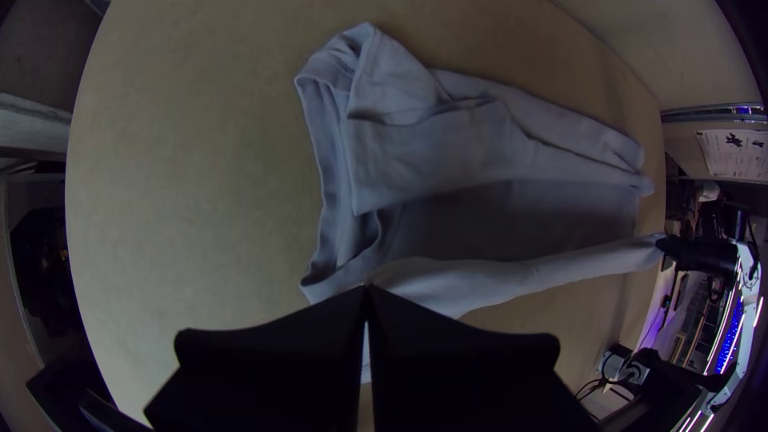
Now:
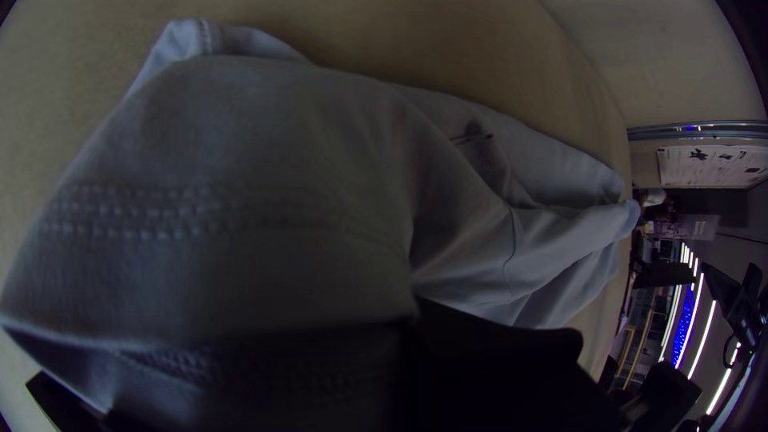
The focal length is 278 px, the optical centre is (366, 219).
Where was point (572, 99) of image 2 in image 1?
[582, 79]
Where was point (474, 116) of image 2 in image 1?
[486, 88]
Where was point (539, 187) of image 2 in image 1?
[537, 128]
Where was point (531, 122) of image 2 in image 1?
[538, 93]
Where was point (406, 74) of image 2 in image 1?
[455, 68]
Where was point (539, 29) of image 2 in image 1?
[553, 28]
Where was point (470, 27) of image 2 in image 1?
[493, 37]
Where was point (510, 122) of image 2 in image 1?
[515, 91]
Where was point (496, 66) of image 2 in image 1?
[511, 60]
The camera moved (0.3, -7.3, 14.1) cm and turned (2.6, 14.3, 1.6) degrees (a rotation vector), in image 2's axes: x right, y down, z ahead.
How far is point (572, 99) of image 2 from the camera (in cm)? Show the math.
In image 1: (582, 79)
Lens distortion: too large to triangulate
Depth: about 25.0 cm
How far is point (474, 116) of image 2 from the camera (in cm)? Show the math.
In image 1: (486, 88)
Lens distortion: too large to triangulate
Depth: about 12.7 cm
